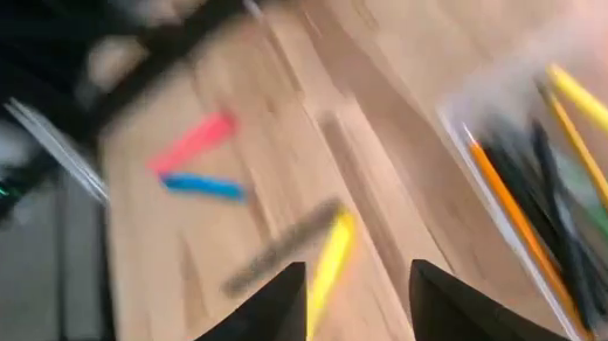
Query: Horizontally in the image, which side of the gripper is the pink pen seen at (215,129) on?
Result: left
Query: in the picture, is the pink pen seen at (215,129) down or up relative to the blue pen seen at (185,182)?
Result: up
Query: The blue pen seen at (185,182) left of gripper?
Result: Yes.
